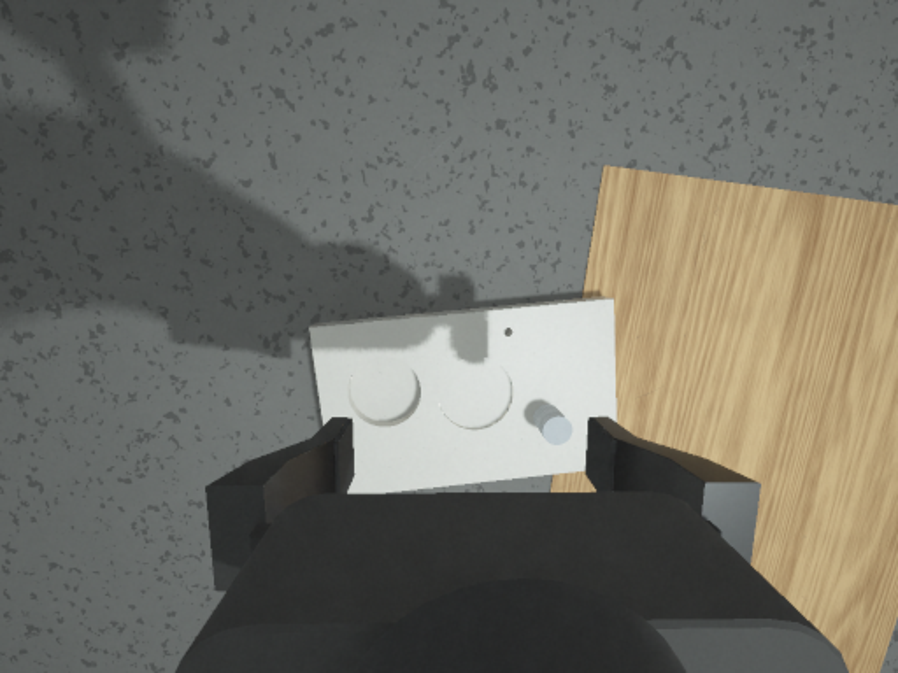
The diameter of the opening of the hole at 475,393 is 2 inches.
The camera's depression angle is 80 deg.
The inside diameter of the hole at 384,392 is 2 inches.
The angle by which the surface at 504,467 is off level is 0 deg.
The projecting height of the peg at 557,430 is 1 inch.
